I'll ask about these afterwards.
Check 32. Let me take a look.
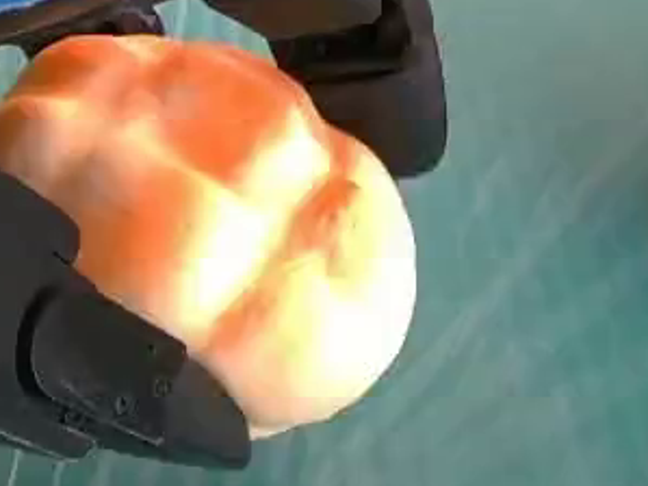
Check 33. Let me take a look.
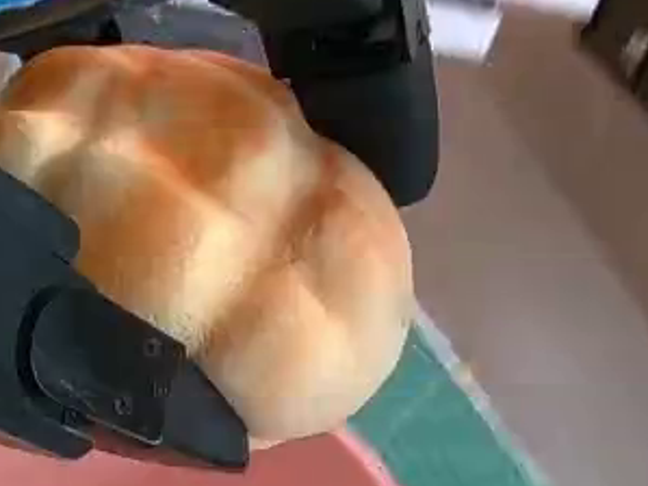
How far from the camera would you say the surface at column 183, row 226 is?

10.3 centimetres

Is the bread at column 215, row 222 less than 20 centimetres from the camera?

Yes

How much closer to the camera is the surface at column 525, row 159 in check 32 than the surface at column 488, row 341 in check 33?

135.7 centimetres

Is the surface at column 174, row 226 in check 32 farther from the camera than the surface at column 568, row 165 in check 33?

No

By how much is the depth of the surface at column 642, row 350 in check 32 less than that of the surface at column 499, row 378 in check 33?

132.7 centimetres

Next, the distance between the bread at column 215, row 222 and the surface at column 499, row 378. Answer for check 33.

151.4 centimetres

